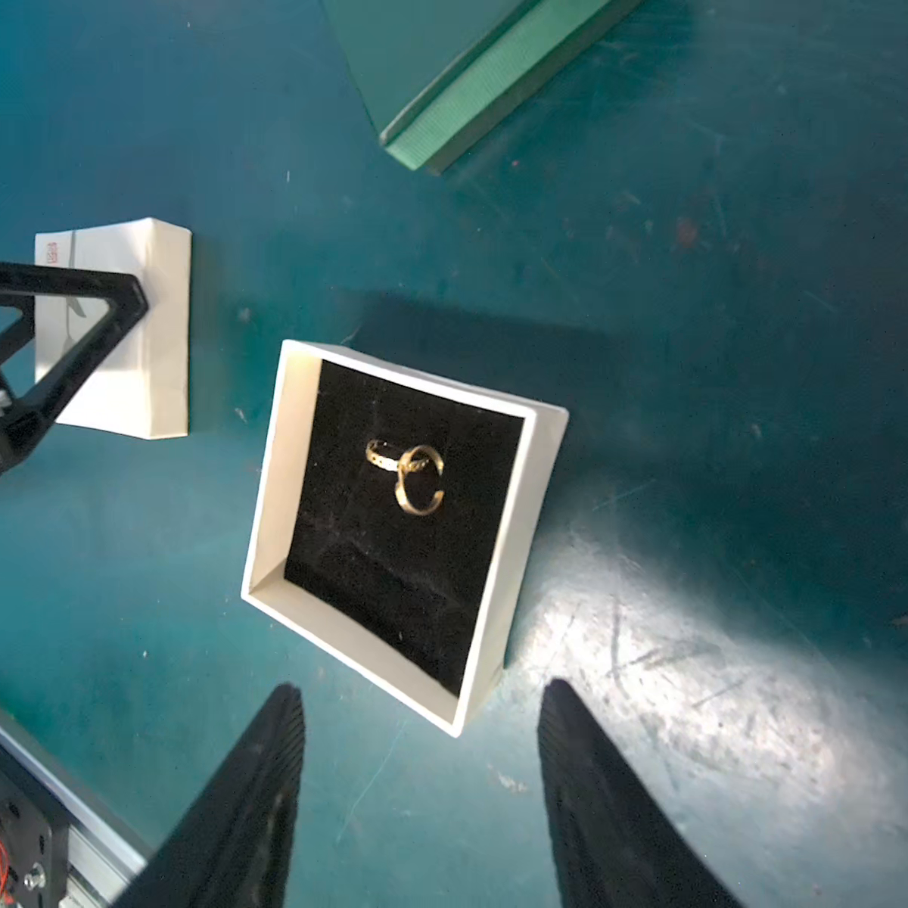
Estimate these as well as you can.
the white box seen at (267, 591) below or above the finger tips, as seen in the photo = above
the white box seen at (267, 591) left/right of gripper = left
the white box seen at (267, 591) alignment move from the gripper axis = left by 0.056 m, down by 0.039 m
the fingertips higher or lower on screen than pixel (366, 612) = lower
